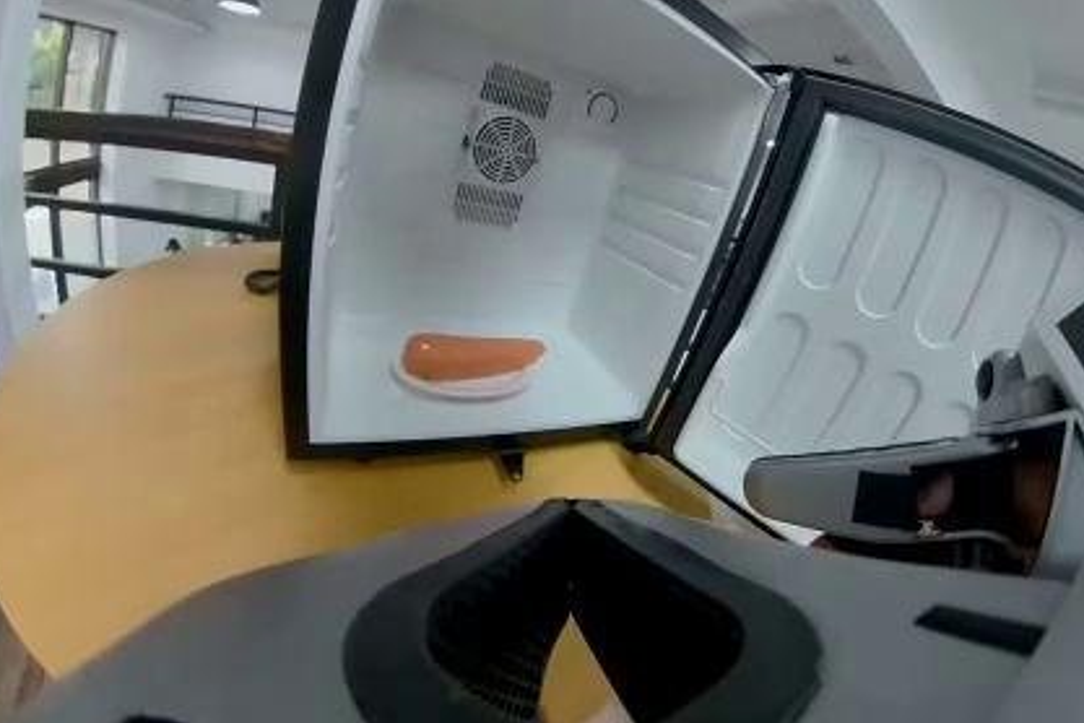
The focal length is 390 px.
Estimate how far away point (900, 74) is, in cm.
148.1
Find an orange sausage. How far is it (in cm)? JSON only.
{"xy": [440, 357], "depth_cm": 39.8}
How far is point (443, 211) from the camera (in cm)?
46.7
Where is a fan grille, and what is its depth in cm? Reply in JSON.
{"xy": [503, 144], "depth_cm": 46.0}
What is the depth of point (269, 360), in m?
0.427
